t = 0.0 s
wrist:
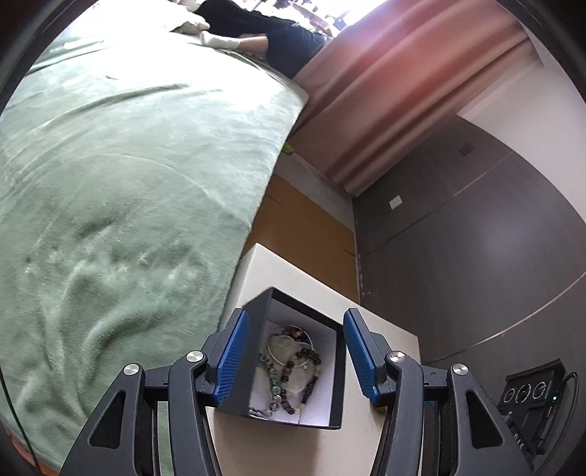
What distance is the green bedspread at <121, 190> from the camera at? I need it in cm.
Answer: approximately 18.9 centimetres
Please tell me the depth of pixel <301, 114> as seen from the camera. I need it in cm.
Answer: approximately 127.2 centimetres
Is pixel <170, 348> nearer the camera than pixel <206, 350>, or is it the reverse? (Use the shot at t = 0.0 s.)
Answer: pixel <206, 350>
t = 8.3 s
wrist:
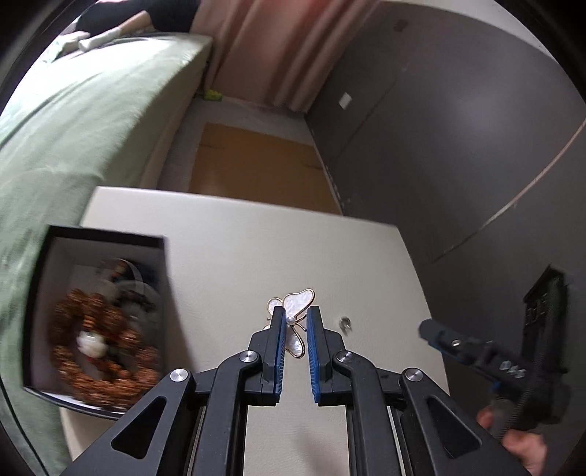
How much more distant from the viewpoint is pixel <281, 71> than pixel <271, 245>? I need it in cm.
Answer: approximately 83.1 centimetres
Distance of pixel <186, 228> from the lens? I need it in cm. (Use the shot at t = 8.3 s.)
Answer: approximately 19.7 centimetres
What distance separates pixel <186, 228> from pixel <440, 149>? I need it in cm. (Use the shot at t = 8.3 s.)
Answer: approximately 76.0 centimetres
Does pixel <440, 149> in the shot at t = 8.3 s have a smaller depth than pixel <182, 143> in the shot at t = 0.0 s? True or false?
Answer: false
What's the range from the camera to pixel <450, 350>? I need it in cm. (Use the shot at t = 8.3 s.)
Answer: approximately 13.1 centimetres
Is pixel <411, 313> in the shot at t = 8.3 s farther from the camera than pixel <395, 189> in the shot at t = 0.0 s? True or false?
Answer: false
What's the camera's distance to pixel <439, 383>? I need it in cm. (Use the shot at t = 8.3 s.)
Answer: approximately 22.4 centimetres
